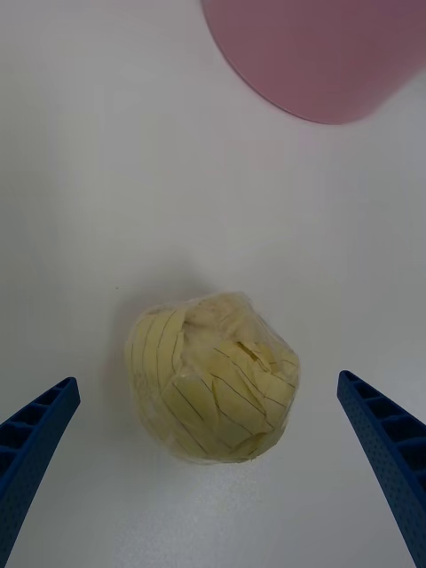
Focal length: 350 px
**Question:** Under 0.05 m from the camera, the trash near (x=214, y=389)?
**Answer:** no

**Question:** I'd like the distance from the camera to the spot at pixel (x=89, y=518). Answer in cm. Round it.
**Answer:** 13 cm

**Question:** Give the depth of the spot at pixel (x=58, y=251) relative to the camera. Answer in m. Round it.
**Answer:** 0.15 m

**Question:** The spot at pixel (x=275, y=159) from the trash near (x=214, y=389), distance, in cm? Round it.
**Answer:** 15 cm

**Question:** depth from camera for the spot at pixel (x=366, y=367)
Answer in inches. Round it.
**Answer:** 8 in

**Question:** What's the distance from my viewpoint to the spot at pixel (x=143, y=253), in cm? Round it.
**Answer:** 17 cm

